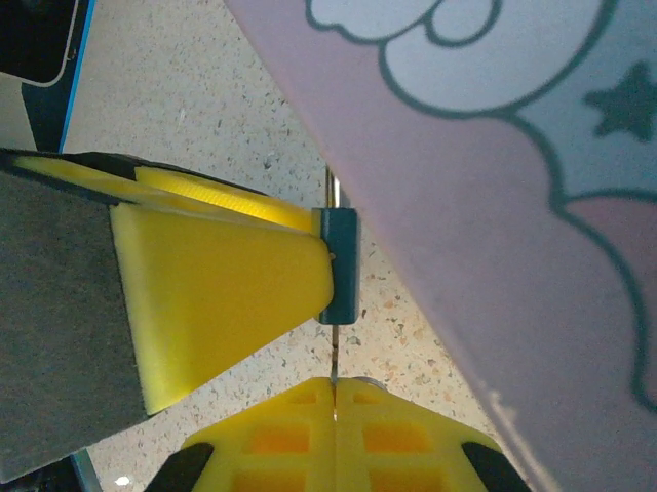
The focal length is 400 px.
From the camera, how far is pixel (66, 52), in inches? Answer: Estimated at 4.3 inches.
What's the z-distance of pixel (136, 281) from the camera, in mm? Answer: 61 millimetres or so.
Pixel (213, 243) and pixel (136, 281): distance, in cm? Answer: I'd say 1.3 centimetres.
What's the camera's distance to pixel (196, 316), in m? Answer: It's roughly 0.065 metres from the lens.
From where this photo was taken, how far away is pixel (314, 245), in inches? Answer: The depth is 3.1 inches.
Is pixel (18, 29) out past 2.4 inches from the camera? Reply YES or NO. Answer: YES.
